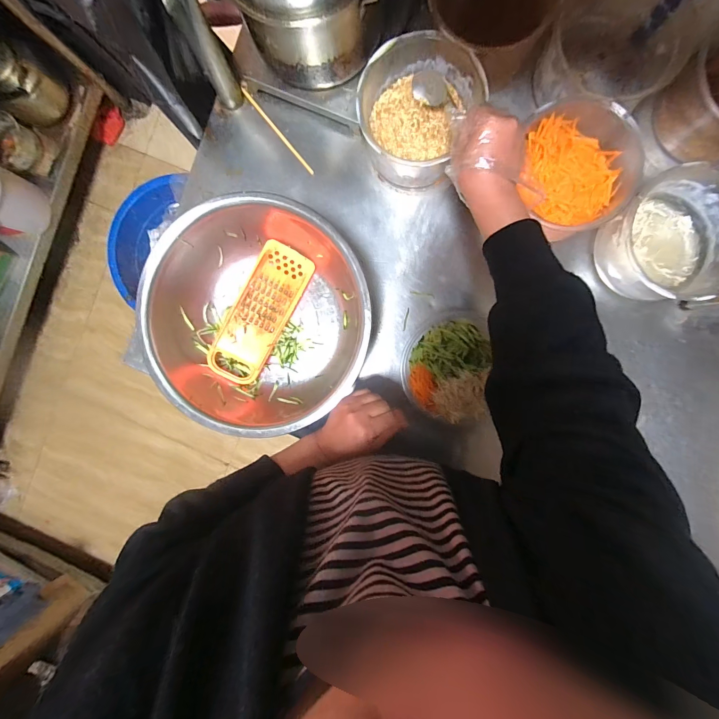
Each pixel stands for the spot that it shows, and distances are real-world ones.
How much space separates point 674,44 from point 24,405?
7.396 ft

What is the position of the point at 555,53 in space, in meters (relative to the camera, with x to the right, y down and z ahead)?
(0.270, -0.422, 0.463)

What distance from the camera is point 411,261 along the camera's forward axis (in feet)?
1.853

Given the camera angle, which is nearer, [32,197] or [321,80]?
[321,80]

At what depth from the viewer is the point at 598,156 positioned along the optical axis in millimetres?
498

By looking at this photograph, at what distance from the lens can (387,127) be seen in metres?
0.541

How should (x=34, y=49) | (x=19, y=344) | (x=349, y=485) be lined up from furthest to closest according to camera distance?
1. (x=19, y=344)
2. (x=34, y=49)
3. (x=349, y=485)

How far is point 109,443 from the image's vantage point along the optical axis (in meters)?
1.655

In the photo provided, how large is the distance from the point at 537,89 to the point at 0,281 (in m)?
1.781

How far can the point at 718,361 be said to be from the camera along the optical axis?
0.559 metres

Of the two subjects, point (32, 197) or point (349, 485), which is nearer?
point (349, 485)

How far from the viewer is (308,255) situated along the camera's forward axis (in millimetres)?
562

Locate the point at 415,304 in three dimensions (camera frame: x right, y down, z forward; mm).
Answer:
(95, -93, 567)

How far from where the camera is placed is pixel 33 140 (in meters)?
1.207

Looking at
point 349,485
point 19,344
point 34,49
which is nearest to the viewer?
point 349,485

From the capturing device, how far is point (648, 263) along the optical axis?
1.759 ft

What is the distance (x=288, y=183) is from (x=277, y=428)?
16.47 inches

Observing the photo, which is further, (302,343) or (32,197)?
(32,197)

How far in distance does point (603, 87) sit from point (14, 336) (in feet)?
6.504

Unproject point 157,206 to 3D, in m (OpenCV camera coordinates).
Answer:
(-0.588, -0.444, 0.977)

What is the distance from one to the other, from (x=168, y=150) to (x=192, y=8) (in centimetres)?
139.6

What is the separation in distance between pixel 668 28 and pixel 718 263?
13.36 inches

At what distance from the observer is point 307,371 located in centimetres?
59.1
